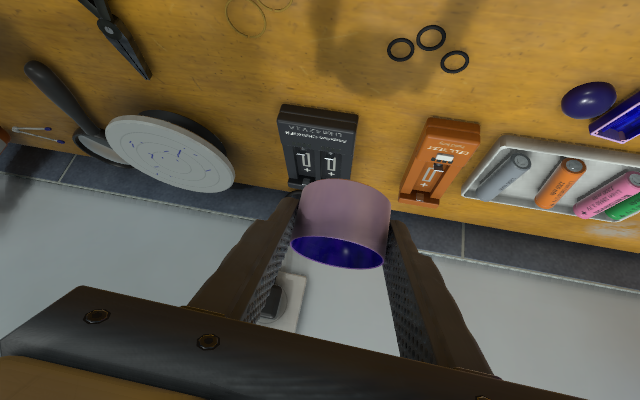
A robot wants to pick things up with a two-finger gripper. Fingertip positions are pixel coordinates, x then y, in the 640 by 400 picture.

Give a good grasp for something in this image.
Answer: [[399, 158], [468, 169]]

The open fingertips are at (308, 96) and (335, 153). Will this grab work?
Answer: Yes

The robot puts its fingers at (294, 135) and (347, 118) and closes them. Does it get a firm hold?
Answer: No

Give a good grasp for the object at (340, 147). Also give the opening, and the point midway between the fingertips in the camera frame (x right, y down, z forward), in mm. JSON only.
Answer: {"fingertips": [[312, 151], [334, 98]], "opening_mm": 84, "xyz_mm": [2, -68, 309]}

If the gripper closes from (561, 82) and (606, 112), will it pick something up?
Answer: No

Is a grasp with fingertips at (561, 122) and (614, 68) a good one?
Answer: Yes

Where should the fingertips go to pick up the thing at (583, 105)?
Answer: [[552, 132], [637, 55]]

